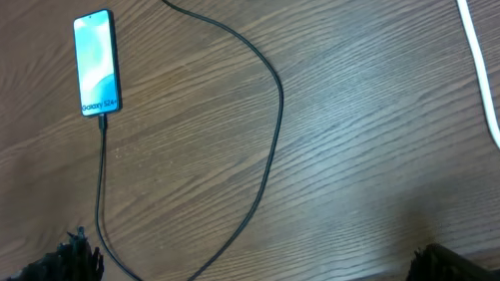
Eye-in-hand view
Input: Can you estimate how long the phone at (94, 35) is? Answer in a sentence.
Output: Lengthwise, the phone at (94, 35) comes in at around 6.1 inches.
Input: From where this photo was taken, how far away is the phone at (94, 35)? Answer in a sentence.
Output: The distance from the camera to the phone at (94, 35) comes out to 19.6 inches.
